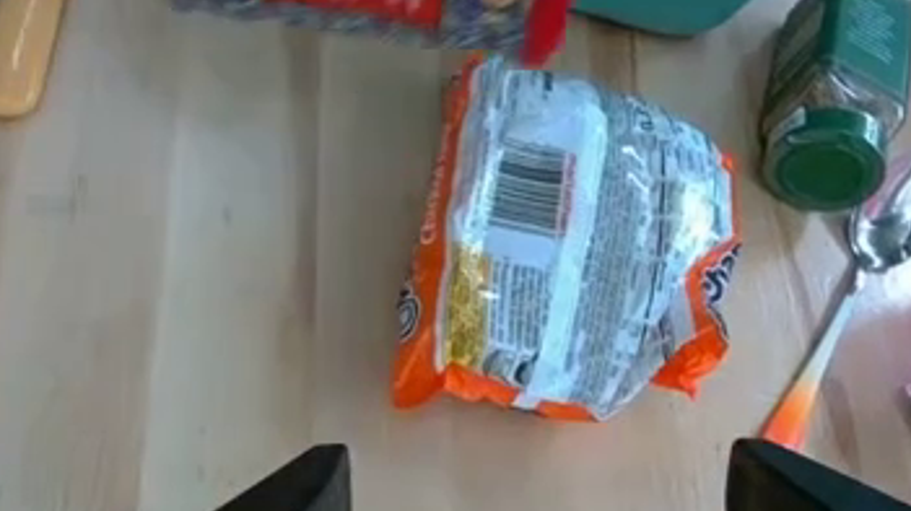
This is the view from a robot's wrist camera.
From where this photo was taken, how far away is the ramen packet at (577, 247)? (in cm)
26.0 centimetres
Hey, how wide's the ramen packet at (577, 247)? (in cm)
10.4 centimetres
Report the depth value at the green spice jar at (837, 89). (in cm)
32.2 centimetres
